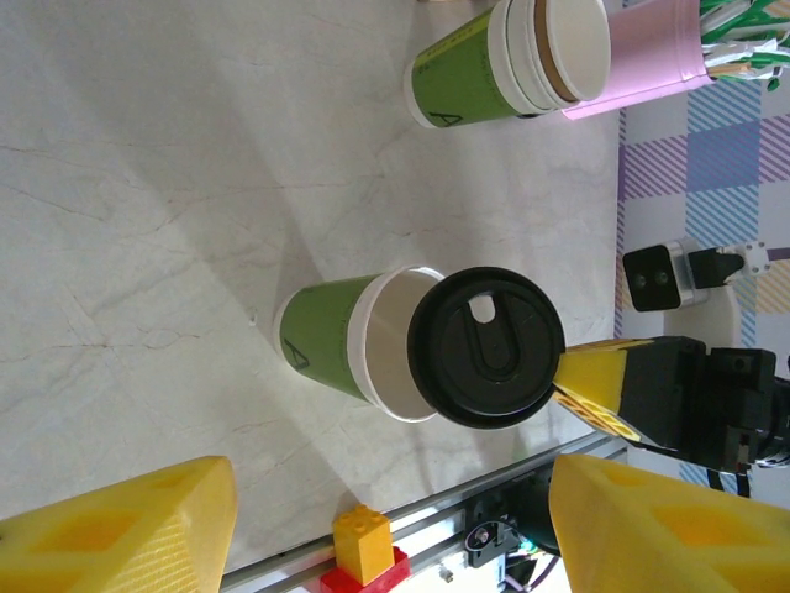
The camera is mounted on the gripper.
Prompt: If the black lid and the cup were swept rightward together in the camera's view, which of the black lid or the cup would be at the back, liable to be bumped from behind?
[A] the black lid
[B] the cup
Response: [B]

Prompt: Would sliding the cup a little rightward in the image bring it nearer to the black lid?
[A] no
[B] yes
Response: [B]

